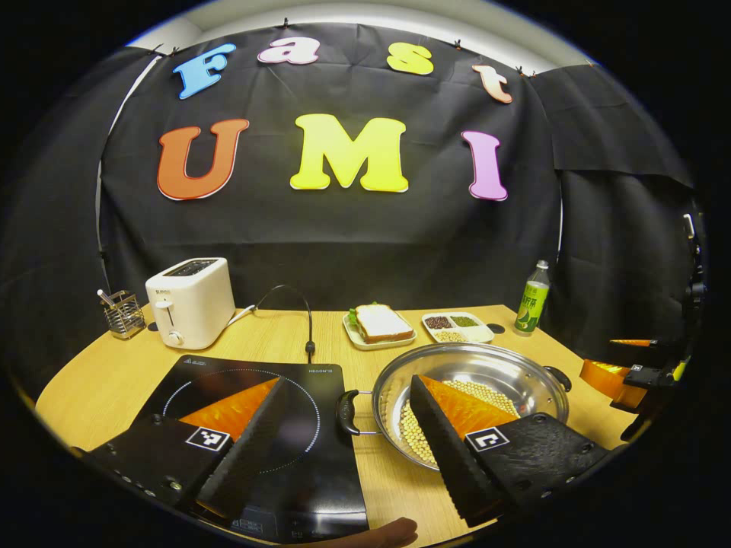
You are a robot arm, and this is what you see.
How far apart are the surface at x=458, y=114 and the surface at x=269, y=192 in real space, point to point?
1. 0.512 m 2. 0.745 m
2. 0.745 m
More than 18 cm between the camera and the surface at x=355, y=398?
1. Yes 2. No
1. Yes
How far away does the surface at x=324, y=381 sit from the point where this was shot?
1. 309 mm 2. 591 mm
1. 309 mm
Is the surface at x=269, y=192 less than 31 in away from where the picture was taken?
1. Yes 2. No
1. Yes
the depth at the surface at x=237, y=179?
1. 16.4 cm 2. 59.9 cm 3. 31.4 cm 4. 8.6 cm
2. 59.9 cm
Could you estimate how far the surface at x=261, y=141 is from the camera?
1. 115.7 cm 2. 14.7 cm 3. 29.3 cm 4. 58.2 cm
4. 58.2 cm
